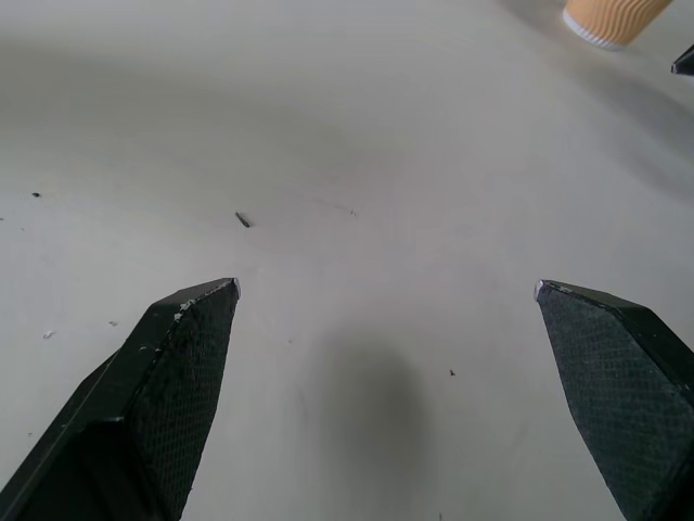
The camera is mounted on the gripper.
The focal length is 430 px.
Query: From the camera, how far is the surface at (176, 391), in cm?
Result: ~7 cm
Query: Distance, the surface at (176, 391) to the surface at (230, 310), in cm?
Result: ~3 cm
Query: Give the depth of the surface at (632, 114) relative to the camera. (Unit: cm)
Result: ~24 cm
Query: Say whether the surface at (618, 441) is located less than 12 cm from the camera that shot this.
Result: yes
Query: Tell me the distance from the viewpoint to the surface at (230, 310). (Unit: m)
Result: ~0.10 m
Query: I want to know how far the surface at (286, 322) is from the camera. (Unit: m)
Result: ~0.12 m
